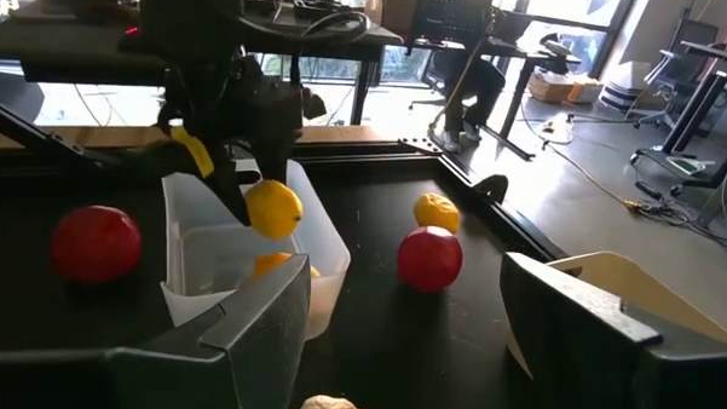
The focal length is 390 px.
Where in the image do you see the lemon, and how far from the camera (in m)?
[272, 208], 0.341 m

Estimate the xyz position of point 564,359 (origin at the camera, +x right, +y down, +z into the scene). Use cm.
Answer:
(3.9, 3.0, 7.5)

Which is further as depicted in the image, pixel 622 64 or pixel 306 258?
pixel 622 64

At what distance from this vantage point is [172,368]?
0.045 meters

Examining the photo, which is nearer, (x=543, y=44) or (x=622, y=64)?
(x=543, y=44)

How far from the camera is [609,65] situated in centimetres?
454.0

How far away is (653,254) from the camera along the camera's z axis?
2.134 meters

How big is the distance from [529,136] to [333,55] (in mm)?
3015

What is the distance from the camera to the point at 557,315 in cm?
7.7

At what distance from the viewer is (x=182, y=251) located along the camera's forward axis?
1.359 ft

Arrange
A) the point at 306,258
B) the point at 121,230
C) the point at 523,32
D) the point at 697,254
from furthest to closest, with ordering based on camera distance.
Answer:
1. the point at 523,32
2. the point at 697,254
3. the point at 121,230
4. the point at 306,258

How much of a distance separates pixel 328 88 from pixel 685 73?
356.1 centimetres

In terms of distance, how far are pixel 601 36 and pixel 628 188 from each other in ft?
8.242

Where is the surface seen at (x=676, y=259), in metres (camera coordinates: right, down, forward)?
(1.763, 0.310, 2.128)

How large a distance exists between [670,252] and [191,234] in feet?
8.638

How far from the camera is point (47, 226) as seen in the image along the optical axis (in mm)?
420

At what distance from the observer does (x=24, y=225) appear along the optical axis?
41.7 centimetres

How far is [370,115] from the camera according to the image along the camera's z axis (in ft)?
10.384
